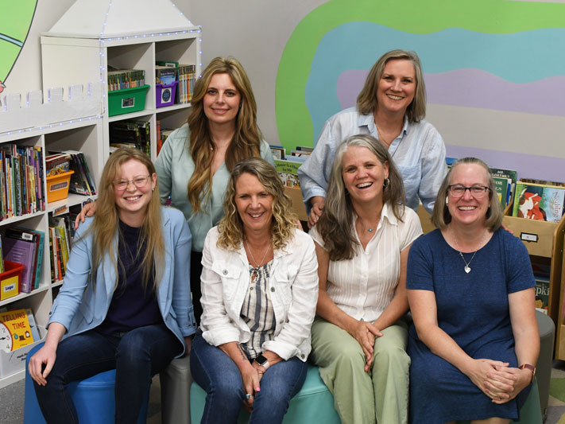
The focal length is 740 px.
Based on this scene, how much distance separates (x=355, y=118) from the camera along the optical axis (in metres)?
2.93

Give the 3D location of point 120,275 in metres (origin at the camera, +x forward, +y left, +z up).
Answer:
(2.63, 0.58, -0.23)

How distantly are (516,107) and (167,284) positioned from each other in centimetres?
207

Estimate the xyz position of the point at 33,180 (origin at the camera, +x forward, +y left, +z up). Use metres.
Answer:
(3.36, 1.13, 0.14)

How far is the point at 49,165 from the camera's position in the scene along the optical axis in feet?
11.4

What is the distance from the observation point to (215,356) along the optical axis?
2.45 metres

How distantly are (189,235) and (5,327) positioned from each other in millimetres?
1203

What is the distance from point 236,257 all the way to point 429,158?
2.96 feet

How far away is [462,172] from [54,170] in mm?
1975

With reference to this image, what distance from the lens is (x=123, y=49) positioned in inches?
155

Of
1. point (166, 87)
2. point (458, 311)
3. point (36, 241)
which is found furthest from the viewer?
point (166, 87)

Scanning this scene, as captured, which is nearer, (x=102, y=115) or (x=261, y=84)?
(x=102, y=115)

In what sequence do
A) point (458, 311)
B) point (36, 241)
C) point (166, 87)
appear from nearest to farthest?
point (458, 311) → point (36, 241) → point (166, 87)

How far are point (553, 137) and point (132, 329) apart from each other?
2.28 m

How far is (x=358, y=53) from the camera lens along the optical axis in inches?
163

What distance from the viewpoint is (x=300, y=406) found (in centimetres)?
246

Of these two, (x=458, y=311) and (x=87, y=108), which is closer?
(x=458, y=311)

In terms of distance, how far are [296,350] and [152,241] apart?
653 millimetres

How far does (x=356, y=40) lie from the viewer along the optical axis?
4.14m

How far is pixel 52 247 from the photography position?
139 inches

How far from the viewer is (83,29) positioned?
145 inches

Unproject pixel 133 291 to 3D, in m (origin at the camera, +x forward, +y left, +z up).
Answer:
(2.65, 0.53, -0.29)

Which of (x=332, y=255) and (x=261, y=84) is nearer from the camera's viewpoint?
(x=332, y=255)
